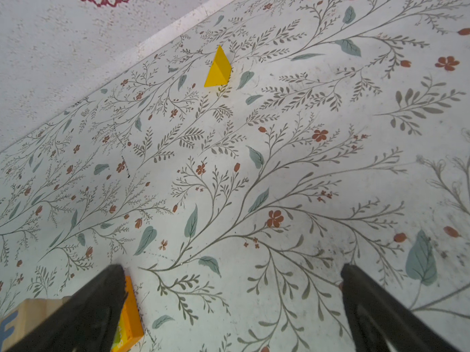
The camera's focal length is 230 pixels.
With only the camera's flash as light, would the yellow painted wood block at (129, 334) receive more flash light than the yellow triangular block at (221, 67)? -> yes
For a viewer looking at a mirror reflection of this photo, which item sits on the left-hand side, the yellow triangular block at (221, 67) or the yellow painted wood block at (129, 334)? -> the yellow triangular block
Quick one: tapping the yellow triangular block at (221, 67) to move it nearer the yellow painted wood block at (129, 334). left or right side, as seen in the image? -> right
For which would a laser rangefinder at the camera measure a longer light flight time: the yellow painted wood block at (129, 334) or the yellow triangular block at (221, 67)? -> the yellow triangular block
